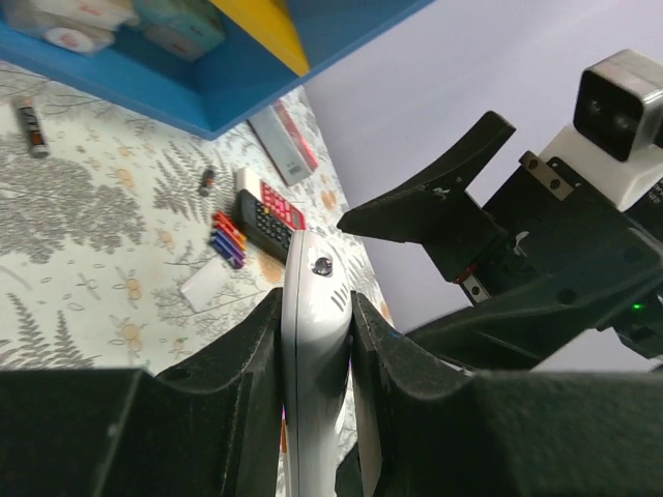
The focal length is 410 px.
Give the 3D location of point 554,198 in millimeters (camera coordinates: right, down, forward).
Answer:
(131, -31, 228)

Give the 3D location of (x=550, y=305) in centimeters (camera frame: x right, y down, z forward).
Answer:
(10.6, 2.5, 18.7)

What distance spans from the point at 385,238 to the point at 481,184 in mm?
574

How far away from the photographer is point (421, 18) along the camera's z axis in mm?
809

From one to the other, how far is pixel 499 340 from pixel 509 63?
2.363 ft

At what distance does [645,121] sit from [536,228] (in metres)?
0.071

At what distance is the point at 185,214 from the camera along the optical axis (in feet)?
1.246

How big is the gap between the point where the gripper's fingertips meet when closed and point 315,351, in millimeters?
44

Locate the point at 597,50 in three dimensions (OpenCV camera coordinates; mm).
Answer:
(470, -347, 688)

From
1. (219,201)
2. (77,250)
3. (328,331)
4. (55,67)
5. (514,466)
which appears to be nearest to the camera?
(514,466)

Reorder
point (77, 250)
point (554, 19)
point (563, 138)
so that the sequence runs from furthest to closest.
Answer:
point (554, 19), point (77, 250), point (563, 138)

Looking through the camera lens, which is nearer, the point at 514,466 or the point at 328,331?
the point at 514,466

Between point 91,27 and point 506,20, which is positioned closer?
point 91,27

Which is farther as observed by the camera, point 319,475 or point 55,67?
point 55,67

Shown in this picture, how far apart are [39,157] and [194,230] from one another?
0.453ft

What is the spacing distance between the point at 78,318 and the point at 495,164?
0.727 meters

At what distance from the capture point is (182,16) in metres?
0.388

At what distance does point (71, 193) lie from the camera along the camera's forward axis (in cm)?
28.3

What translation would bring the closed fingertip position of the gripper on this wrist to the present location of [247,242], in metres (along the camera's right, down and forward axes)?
(-0.083, -0.028, 0.303)

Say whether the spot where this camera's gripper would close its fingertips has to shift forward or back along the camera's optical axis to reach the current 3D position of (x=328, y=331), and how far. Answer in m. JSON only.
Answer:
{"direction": "back", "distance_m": 0.044}

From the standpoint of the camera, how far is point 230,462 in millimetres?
64

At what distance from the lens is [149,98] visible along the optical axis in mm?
378

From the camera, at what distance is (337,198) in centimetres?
78.9

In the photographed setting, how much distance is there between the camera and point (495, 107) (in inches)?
29.83

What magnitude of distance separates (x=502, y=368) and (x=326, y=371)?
0.143 meters

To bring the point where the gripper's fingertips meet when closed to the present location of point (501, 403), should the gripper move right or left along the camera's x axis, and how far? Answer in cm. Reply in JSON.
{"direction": "right", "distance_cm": 1.6}

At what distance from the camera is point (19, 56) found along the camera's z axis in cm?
27.6
